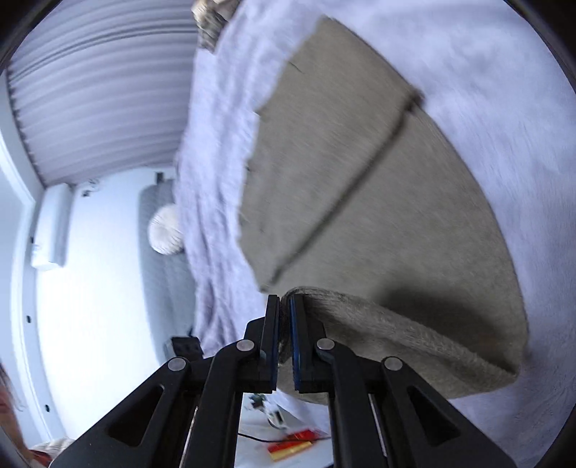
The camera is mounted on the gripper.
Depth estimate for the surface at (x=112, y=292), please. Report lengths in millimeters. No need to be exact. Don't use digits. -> one thousand three hundred seventeen millimetres
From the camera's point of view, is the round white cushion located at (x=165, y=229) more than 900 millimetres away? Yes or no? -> yes
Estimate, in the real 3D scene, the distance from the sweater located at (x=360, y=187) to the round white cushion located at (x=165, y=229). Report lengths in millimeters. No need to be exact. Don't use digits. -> one thousand four hundred sixty-seven millimetres
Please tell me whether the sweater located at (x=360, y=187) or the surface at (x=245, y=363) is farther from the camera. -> the sweater located at (x=360, y=187)
